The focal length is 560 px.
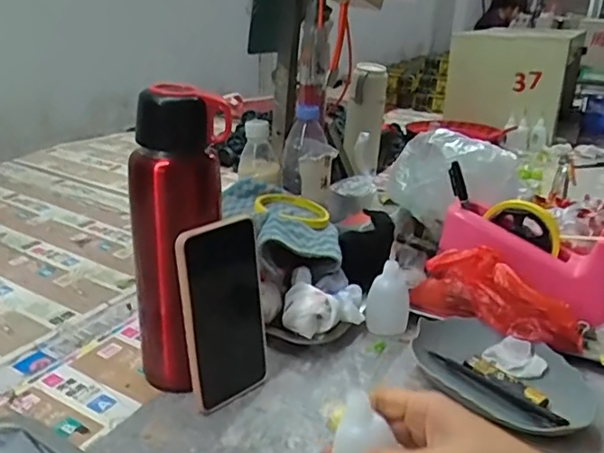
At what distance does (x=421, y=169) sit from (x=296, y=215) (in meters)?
0.171

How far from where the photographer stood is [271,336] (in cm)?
57.2

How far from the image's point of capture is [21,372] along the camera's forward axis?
0.533 m

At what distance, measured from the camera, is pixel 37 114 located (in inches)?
79.82

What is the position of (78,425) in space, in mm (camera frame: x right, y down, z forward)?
(-187, 166, 473)

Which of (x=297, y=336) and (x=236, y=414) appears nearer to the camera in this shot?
(x=236, y=414)

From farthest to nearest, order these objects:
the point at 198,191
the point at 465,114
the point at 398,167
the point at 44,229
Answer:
the point at 465,114, the point at 44,229, the point at 398,167, the point at 198,191

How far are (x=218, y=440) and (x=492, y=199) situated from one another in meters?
0.442

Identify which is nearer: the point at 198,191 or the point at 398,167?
the point at 198,191

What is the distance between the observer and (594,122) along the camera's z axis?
5.026 ft

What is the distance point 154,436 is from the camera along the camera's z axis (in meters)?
0.464

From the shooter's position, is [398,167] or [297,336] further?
[398,167]

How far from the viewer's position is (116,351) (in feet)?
1.876

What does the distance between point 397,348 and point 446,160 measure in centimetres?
23.7

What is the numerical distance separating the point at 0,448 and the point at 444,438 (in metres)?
0.333

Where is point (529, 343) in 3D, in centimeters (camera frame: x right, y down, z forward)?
(21.8, 11.1, 54.7)

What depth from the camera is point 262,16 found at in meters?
0.801

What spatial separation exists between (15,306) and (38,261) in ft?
0.376

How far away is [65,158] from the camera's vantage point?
3.702 feet

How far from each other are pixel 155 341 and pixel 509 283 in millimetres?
349

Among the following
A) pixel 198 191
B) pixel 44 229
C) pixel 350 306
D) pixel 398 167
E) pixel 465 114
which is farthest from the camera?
pixel 465 114

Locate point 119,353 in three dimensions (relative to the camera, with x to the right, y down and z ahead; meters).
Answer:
(-0.183, 0.128, 0.568)

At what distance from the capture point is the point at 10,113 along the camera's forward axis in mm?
2015
